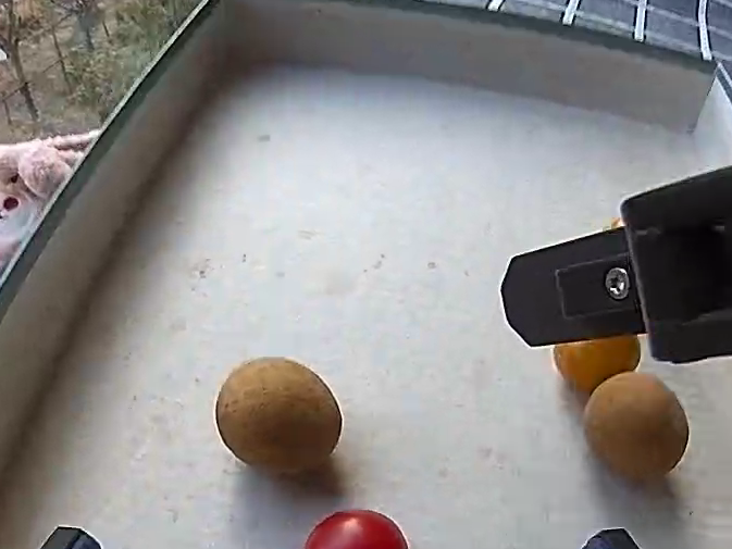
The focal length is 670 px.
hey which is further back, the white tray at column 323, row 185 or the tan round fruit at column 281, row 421 the white tray
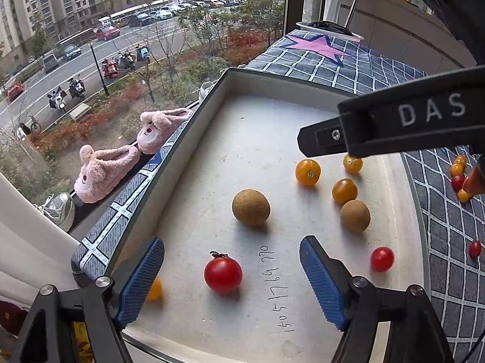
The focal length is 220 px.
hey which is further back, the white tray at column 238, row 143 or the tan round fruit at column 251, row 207 the white tray
